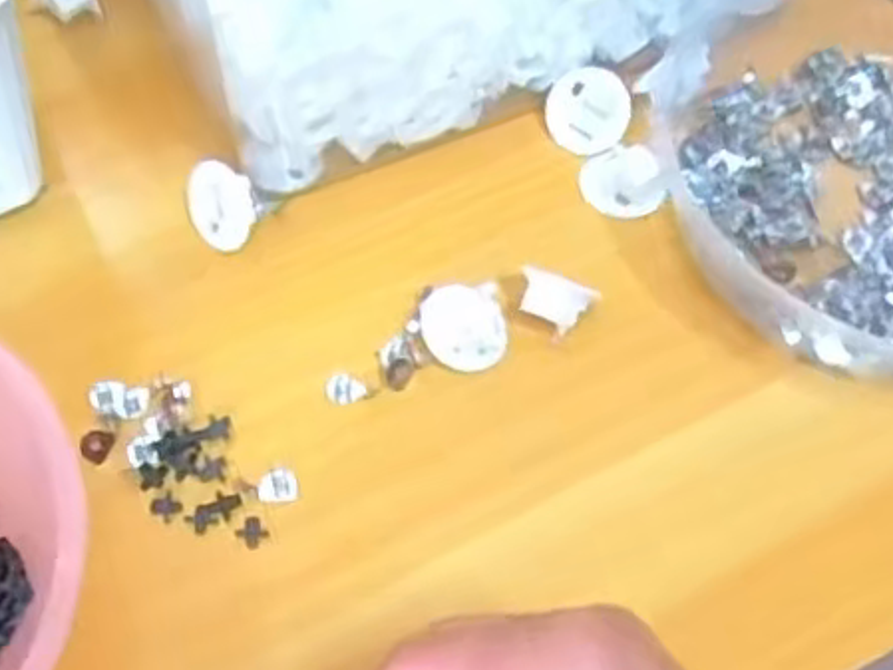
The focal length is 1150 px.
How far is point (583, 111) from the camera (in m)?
0.456
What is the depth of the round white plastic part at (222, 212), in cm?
43.8
